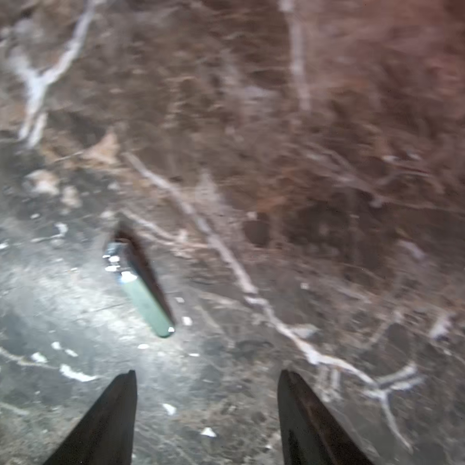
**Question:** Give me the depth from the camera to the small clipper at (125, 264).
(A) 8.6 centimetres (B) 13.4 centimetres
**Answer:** (B)

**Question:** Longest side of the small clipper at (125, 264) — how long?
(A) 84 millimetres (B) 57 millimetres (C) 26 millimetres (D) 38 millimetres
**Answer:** (B)

